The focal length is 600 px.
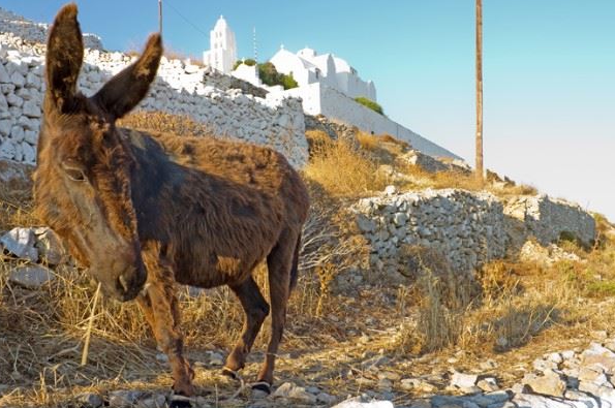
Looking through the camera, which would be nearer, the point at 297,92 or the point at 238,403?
the point at 238,403

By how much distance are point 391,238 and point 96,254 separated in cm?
854

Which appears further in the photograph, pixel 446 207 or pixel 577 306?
pixel 446 207

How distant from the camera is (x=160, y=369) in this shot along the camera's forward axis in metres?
4.62

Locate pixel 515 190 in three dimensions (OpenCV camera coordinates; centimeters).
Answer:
(747, -48, 2150)

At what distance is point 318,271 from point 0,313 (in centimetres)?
434

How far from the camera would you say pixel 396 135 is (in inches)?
1534

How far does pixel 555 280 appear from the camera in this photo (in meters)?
10.9

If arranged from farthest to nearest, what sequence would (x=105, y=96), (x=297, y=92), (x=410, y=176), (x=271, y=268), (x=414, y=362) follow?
(x=297, y=92) > (x=410, y=176) > (x=414, y=362) > (x=271, y=268) > (x=105, y=96)

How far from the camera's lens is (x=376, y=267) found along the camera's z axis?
10.1 m

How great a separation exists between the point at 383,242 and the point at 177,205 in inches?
288

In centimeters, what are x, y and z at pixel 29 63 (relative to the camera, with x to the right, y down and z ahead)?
(-475, -240, 1011)

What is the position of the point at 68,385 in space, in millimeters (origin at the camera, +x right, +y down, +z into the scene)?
(-1619, 1233, 4031)

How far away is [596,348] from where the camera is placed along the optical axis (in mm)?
5903

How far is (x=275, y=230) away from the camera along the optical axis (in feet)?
14.1

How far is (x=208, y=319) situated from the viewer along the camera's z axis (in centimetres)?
590

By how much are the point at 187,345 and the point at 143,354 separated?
63cm

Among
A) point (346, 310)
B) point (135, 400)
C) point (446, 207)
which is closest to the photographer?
point (135, 400)

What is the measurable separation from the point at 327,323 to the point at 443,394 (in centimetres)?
279

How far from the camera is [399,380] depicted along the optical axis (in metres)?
4.82

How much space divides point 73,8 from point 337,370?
3.64 metres

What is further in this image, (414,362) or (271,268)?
(414,362)

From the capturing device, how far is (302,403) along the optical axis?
3.79 meters
